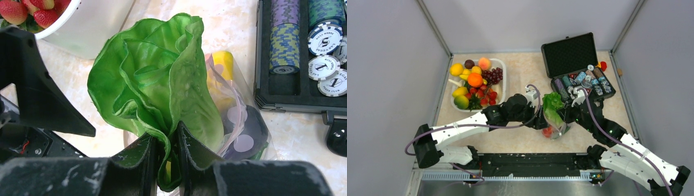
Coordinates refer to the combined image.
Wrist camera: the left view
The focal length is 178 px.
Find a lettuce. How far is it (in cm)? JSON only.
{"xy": [163, 82], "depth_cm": 12.2}
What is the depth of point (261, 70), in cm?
26.9
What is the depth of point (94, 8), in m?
0.346
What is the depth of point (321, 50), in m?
0.255
